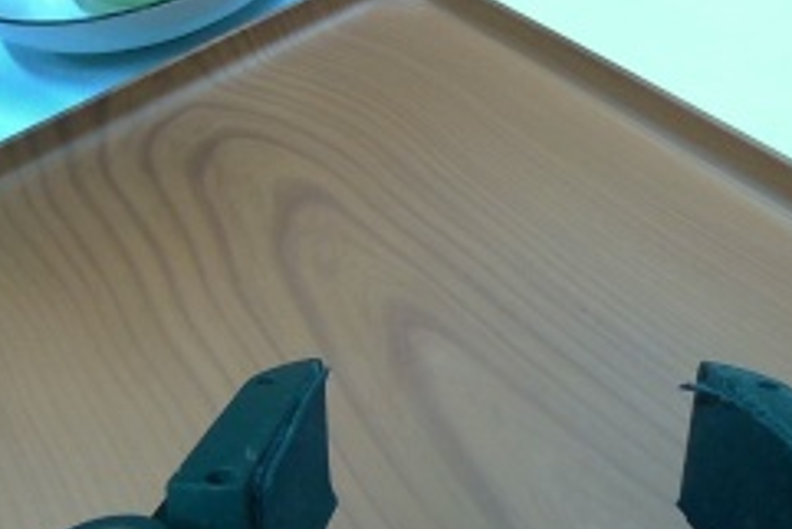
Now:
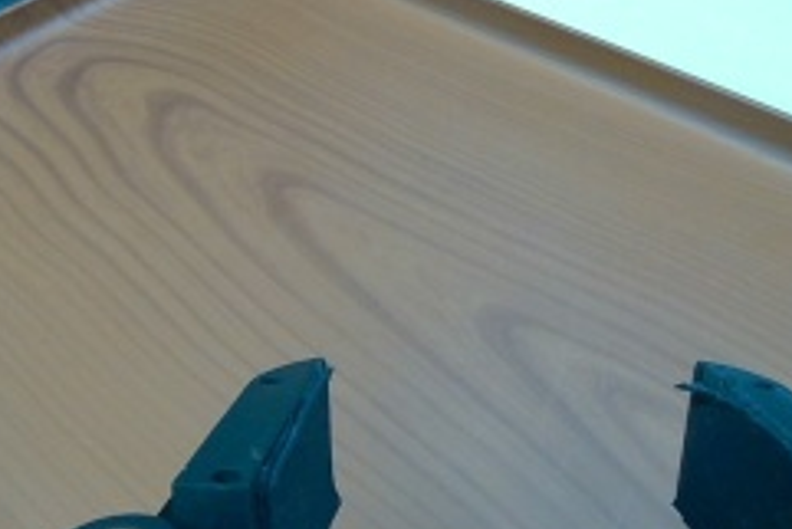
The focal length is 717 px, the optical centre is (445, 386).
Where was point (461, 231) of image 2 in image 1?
[615, 419]
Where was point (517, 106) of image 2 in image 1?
[702, 247]
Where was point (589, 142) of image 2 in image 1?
out of view
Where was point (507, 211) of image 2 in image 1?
[677, 399]
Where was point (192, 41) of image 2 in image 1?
[333, 119]
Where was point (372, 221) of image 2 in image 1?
[507, 387]
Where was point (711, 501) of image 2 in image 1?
on the gripper
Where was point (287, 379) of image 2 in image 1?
on the gripper
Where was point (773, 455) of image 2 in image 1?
on the gripper
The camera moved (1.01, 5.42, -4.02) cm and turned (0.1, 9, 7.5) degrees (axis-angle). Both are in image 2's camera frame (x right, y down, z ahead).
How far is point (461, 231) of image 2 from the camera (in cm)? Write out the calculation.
Same point in image 1: (615, 419)
Lens distortion: small
With the camera's turn undone = (615, 419) rotated by (-0.1, -9, -7.5) degrees = (503, 405)
Disparity in y = 405 − 231 = 174 px
Pixels from centre = 405 − 386 = 19 px
Depth = (focal length × move down − pixels from centre × move ahead) ÷ disparity = (717 × 5.42 − 19 × (-4.02)) ÷ 174 = (3886.14 − (-76.38)) ÷ 174 = 3962.52 ÷ 174 = 22.8 cm
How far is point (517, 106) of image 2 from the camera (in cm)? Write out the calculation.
Same point in image 1: (702, 247)
Lens distortion: small
With the camera's turn undone = (702, 247) rotated by (-0.1, -9, -7.5) degrees = (562, 230)
Disparity in y = 230 − 106 = 124 px
Pixels from centre = 230 − 386 = -156 px
Depth = (focal length × move down − pixels from centre × move ahead) ÷ disparity = (717 × 5.42 − (-156) × (-4.02)) ÷ 124 = (3886.14 − 627.12) ÷ 124 = 3259.02 ÷ 124 = 26.3 cm
